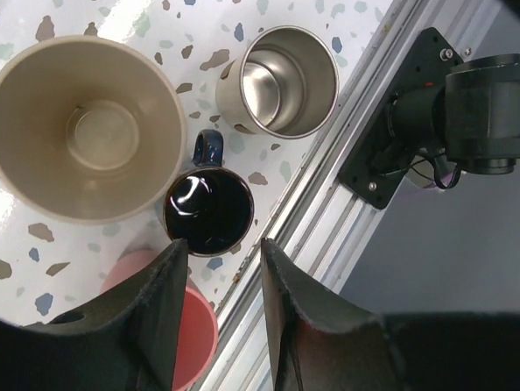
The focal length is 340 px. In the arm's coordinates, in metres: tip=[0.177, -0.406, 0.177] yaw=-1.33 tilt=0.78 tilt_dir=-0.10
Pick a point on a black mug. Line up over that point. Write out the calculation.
Black mug: at (209, 211)
Going straight down, the gripper lands at: (178, 193)
Offset right in the picture ≈ 0.022 m
Offset up in the picture ≈ -0.014 m
Picture right, in the arm's axes = (cos(yaw), sin(yaw)) = (cos(-1.33), sin(-1.33)) = (0.238, -0.971)
Picture up, in the arm's axes = (-sin(yaw), cos(yaw)) = (0.971, 0.238)
Move = offset right · picture right + offset up · picture up = 0.022 · (0.238, -0.971) + (-0.014) · (0.971, 0.238) = (-0.008, -0.025) m
New position = tip + move = (0.177, -0.406) + (-0.008, -0.025) = (0.169, -0.431) m
Length of the move = √((-0.008)² + (-0.025)²) = 0.026 m
Lined up to begin with (within 0.02 m)? 0.026 ≥ 0.02, so no
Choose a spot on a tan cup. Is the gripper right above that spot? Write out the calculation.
Tan cup: at (82, 128)
Going straight down, the gripper lands at: (178, 193)
Offset right in the picture ≈ -0.073 m
Offset up in the picture ≈ 0.052 m
Picture right, in the arm's axes = (cos(yaw), sin(yaw)) = (cos(-1.33), sin(-1.33)) = (0.238, -0.971)
Picture up, in the arm's axes = (-sin(yaw), cos(yaw)) = (0.971, 0.238)
Move = offset right · picture right + offset up · picture up = -0.073 · (0.238, -0.971) + 0.052 · (0.971, 0.238) = (0.033, 0.083) m
New position = tip + move = (0.177, -0.406) + (0.033, 0.083) = (0.210, -0.323) m
Length of the move = √(0.033² + 0.083²) = 0.089 m
Lined up (within 0.02 m)? 0.089 ≥ 0.02, so no
